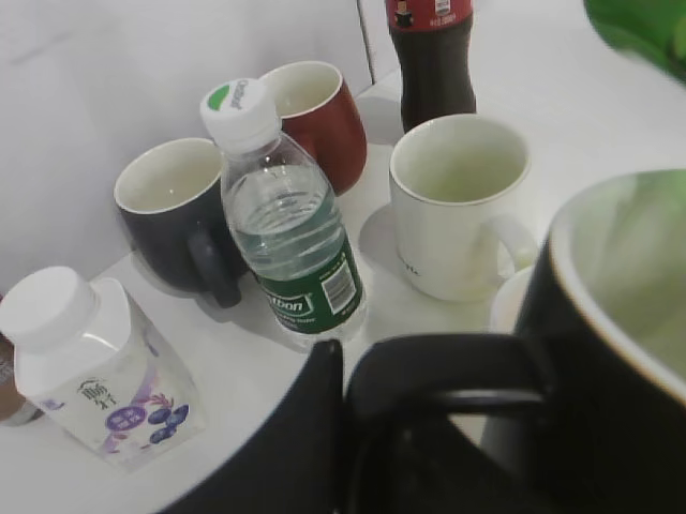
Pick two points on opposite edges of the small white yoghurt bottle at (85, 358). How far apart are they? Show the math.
True size ≈ 12.5 cm
Edges: (23, 280), (162, 453)
Size in the image = √((162 - 23)² + (453 - 280)²) = 222 px
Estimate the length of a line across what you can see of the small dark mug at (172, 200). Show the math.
True size ≈ 10.9 cm
Edges: (159, 144), (194, 292)
Size in the image = √((194 - 159)² + (292 - 144)²) = 152 px
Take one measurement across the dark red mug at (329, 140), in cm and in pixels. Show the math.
True size ≈ 11.0 cm
Edges: (296, 63), (350, 187)
Size in the image = √((350 - 296)² + (187 - 63)²) = 135 px
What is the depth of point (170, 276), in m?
0.358
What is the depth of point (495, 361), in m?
0.082
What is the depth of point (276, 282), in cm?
28.6
